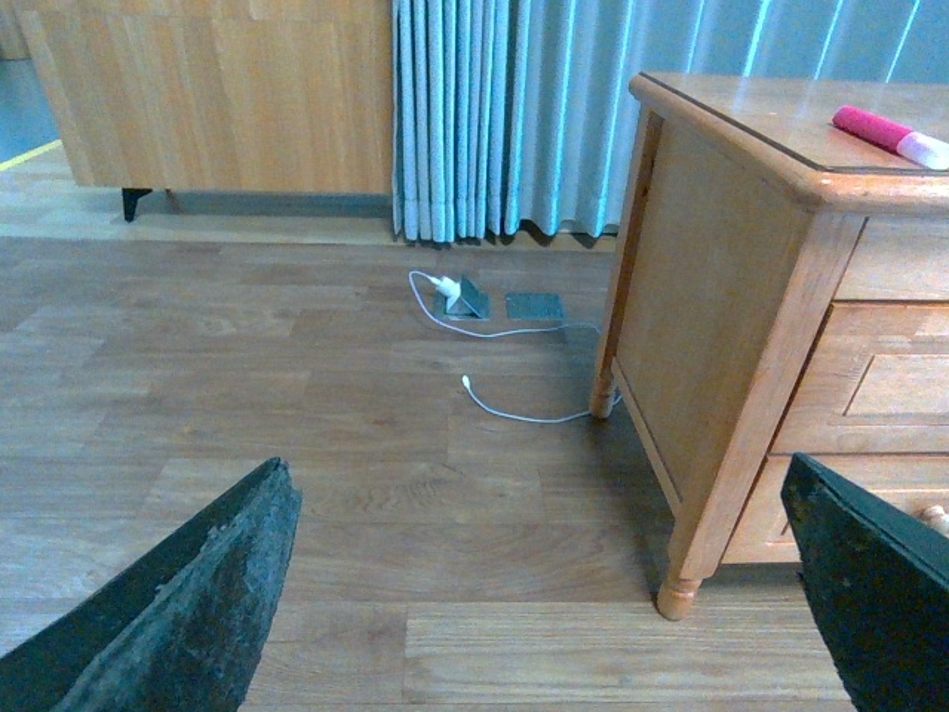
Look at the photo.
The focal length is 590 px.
The top drawer at column 900, row 255, left of the hand or right of it?
=> right
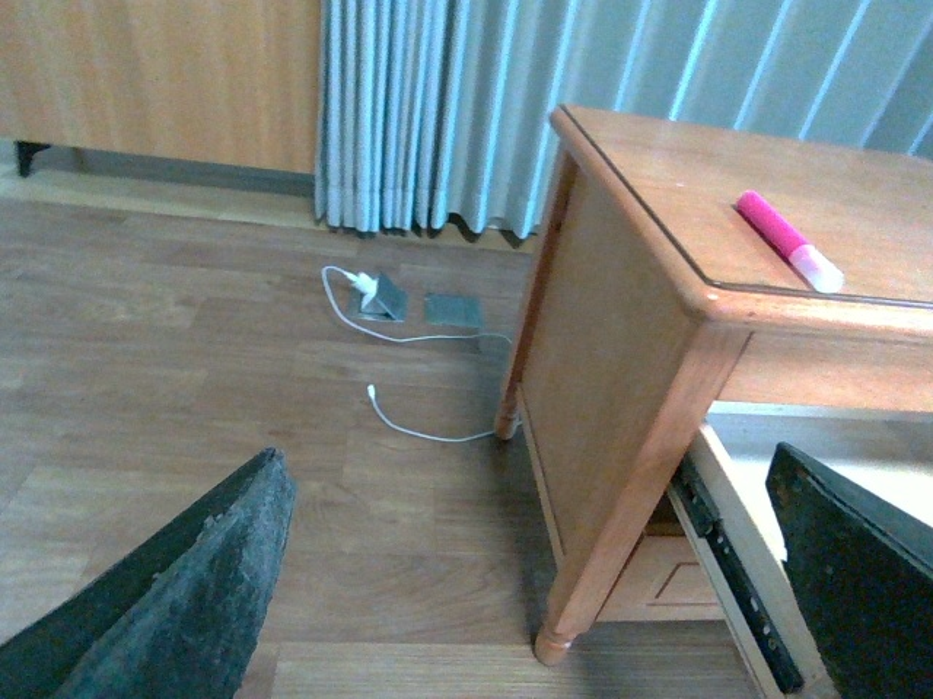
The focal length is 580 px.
The pink marker, left of the hand or right of it?
=> right
